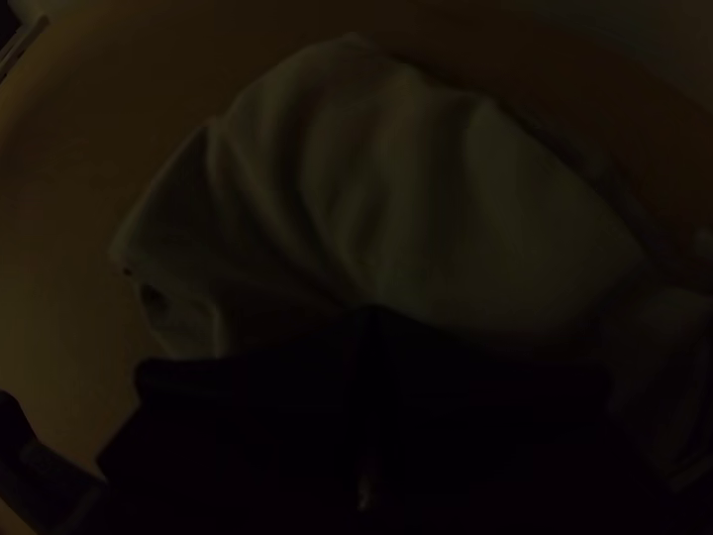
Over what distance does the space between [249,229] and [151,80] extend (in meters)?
0.178

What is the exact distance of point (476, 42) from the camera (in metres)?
0.159

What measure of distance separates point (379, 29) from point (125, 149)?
175 mm

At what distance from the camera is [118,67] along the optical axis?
199 millimetres

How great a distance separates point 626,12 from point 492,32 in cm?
12.1

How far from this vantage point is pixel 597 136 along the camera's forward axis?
13.4cm

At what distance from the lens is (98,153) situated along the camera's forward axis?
17.0 cm

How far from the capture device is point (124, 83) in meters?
0.190

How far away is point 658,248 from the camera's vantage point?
9.3 centimetres

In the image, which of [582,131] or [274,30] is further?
[274,30]

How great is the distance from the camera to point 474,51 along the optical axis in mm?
157

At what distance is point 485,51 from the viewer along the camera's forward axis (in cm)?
15.6

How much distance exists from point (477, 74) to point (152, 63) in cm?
23.2

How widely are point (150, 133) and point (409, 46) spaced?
163 mm

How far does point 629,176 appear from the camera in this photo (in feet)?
0.406

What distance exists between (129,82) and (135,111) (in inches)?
1.76

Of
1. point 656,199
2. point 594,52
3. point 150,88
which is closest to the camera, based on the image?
point 656,199

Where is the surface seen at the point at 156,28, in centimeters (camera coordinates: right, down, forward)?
(-18.5, -20.6, 20.9)

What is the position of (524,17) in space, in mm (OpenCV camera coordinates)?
(115, -168, 164)

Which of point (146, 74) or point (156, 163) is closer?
point (156, 163)

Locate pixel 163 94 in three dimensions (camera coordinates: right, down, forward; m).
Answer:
(-0.129, -0.108, 0.176)

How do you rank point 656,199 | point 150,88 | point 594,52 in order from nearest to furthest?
point 656,199
point 594,52
point 150,88

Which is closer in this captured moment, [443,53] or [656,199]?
[656,199]
